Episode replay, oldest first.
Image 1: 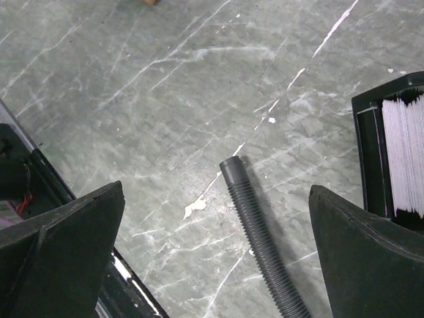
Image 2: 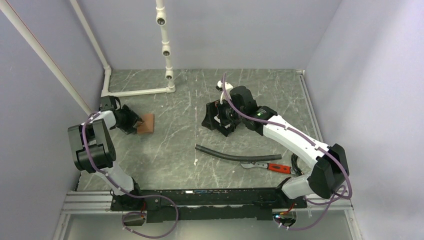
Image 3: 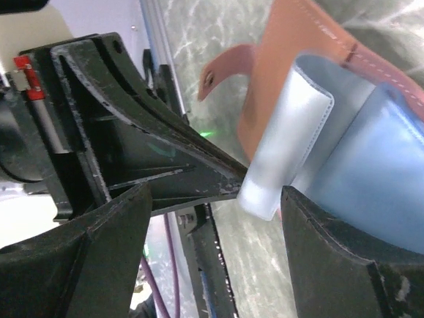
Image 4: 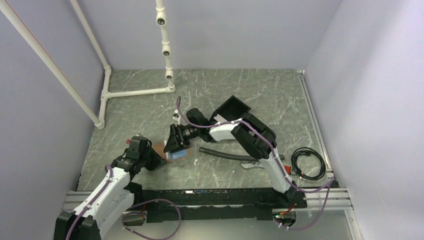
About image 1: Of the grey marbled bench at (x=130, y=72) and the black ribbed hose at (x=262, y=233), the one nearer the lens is the black ribbed hose.
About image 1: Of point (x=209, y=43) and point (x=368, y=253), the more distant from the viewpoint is point (x=209, y=43).
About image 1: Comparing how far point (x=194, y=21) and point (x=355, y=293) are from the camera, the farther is point (x=194, y=21).
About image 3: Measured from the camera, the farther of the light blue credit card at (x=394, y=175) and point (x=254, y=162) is point (x=254, y=162).
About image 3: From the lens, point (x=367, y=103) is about 10.5 centimeters away.
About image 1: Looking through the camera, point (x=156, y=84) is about 40.2 centimeters away.
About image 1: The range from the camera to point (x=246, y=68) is 35.0 centimeters.
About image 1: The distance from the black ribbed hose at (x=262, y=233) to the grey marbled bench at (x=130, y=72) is 26.7 centimeters.
